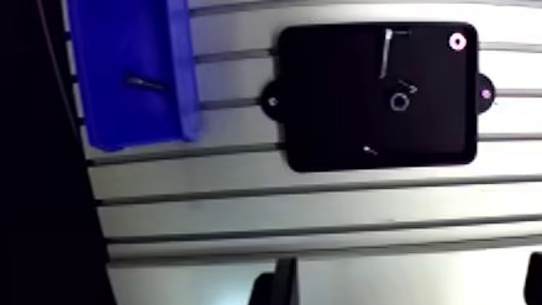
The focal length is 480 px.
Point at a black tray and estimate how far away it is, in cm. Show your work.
Location: (329, 124)
Opposite edges: (258, 101), (492, 90)
Apparent size = sqrt((492 - 258)**2 + (101 - 90)**2) = 234 px
Physical size ~ 24.4 cm
Depth = focal length * physical size / apparent size = 480 * 24.4 / 234 = 50.1 cm
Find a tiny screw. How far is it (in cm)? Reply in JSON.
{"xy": [369, 150], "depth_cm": 49.1}
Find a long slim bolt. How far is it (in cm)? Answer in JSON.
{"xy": [385, 52], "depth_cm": 45.2}
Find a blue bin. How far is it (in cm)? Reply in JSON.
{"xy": [106, 51], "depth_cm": 43.6}
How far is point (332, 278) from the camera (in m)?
0.549
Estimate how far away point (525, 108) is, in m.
0.484
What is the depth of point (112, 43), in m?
0.442
